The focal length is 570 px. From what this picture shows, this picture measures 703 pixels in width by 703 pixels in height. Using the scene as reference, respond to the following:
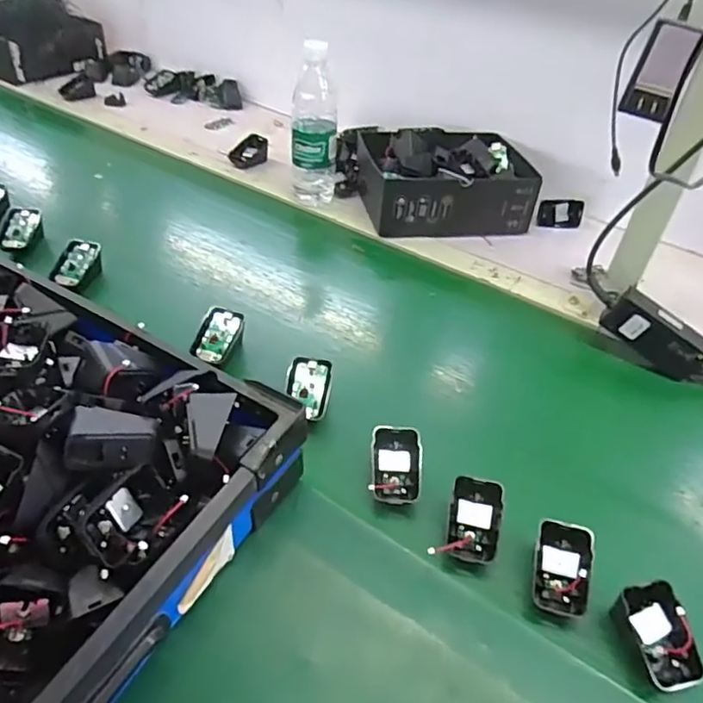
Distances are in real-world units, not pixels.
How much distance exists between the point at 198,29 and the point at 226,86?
0.429ft

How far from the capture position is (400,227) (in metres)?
0.840

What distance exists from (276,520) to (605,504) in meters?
0.566

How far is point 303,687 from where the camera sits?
41.5 cm

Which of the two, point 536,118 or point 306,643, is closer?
point 306,643

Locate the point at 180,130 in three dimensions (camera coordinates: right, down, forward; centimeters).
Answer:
(-32.6, -42.1, 109.1)

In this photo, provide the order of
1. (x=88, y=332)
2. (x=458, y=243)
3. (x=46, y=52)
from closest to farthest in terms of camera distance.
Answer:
(x=88, y=332), (x=458, y=243), (x=46, y=52)

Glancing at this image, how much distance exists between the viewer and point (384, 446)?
534mm

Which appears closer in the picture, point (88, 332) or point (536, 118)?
point (88, 332)

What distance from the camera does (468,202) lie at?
82.8cm

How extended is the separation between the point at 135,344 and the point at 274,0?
32.54 inches

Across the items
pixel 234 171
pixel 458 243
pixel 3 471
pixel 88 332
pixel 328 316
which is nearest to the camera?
pixel 3 471

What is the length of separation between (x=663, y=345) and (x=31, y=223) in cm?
81.7

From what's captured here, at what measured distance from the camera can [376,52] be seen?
3.521 ft

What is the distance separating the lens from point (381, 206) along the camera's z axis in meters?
0.817

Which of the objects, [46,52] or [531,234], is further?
[46,52]

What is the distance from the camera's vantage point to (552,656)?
42.3 cm

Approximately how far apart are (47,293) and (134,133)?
62.1 centimetres

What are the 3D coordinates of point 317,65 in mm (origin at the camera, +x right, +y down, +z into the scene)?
(-47, -395, 789)

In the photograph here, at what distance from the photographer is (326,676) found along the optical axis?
1.372ft

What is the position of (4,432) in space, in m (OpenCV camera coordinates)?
(-0.262, 0.061, 0.432)

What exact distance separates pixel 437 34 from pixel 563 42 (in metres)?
0.222

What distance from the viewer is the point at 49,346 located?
50.2cm
